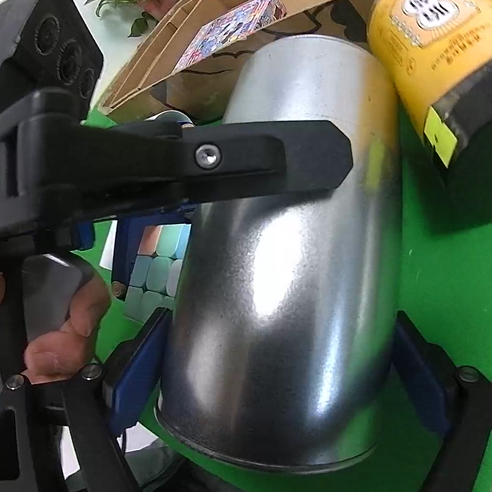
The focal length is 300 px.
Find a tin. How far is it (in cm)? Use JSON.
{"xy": [287, 233], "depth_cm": 8.3}
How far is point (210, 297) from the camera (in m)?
0.085
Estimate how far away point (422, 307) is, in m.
0.114
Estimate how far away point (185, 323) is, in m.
0.087
